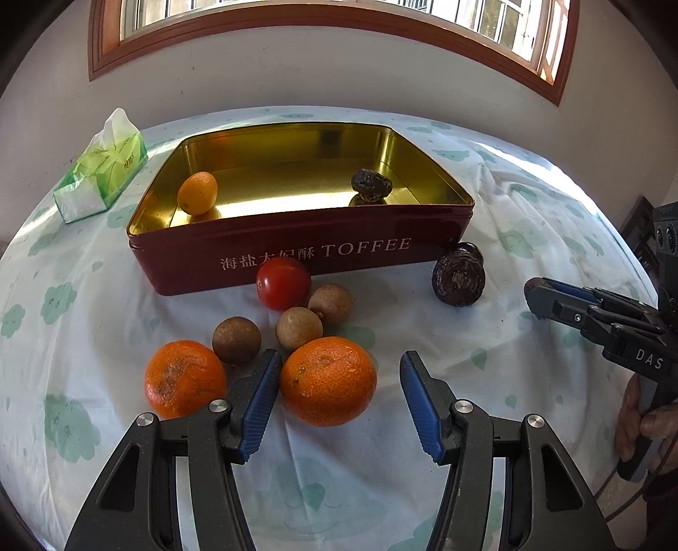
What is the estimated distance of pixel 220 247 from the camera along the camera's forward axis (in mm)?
133

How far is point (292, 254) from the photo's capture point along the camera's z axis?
15.2 cm

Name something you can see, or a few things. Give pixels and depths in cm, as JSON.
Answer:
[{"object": "red tomato", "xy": [283, 283], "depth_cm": 13.6}, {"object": "large dimpled orange", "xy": [328, 380], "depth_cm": 9.6}, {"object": "small orange fruit", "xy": [197, 192], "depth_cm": 18.0}, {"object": "dark red rectangular toffee tin", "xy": [296, 250], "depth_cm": 15.0}]

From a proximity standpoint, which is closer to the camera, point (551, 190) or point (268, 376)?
point (268, 376)

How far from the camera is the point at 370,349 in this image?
14.2cm

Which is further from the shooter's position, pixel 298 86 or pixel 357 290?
pixel 298 86

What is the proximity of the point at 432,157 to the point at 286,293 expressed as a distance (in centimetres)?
33.7

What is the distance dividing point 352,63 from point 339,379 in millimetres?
710

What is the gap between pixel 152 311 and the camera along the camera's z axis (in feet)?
0.450

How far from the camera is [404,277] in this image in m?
0.179

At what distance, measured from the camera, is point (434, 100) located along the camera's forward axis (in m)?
0.564

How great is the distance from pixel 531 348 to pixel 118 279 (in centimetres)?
31.2

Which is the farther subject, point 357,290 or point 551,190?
point 551,190

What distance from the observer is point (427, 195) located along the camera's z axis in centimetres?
22.9

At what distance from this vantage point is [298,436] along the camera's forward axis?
4.23 inches

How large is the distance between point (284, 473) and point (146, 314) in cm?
12.7

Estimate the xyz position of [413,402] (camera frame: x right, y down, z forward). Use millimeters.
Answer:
(28, 44, 91)

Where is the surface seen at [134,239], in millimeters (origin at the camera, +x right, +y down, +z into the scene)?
(-115, -27, 111)
